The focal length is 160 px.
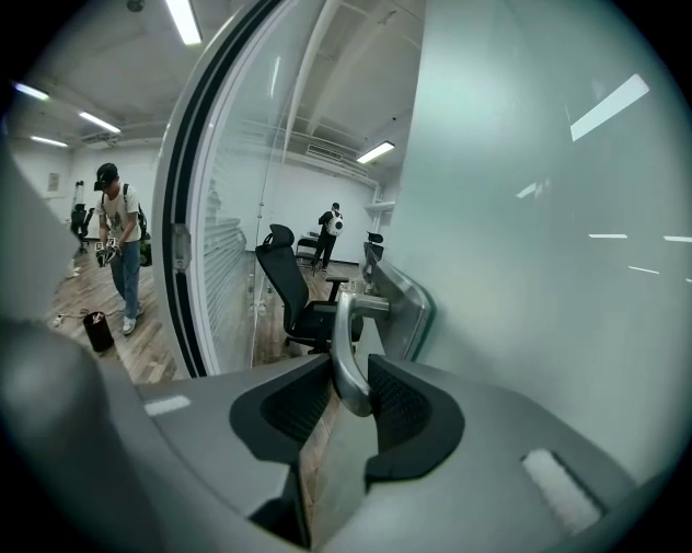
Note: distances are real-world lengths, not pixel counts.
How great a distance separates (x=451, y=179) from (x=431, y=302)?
11.3 centimetres

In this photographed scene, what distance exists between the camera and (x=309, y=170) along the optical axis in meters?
3.750

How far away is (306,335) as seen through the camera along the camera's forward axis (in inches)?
42.47

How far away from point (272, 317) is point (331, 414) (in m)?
1.173

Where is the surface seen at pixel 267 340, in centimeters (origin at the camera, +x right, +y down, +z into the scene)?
(-73.2, 59.5, 141.8)

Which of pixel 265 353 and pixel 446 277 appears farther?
pixel 265 353

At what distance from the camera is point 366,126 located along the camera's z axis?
2.629m

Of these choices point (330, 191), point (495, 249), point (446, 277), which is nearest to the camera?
point (495, 249)

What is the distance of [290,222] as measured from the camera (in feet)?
13.195

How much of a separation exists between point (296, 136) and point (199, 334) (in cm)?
450.0

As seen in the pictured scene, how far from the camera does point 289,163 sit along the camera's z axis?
11.531ft

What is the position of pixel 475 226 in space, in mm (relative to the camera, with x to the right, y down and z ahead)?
(99, -38, 103)

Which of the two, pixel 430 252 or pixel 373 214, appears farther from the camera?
pixel 373 214

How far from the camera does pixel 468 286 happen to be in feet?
0.346

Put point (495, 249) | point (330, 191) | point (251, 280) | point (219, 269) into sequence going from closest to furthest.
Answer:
point (495, 249) < point (219, 269) < point (251, 280) < point (330, 191)

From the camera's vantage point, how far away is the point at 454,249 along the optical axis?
0.117 meters

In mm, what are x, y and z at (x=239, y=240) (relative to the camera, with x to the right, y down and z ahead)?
(-515, -172, 710)

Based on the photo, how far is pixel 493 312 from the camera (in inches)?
3.45

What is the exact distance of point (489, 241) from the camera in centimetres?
9.4

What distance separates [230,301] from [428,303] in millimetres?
787

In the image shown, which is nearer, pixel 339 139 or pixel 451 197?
pixel 451 197

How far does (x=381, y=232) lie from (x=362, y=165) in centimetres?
193.1

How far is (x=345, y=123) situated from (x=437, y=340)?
13.350 feet
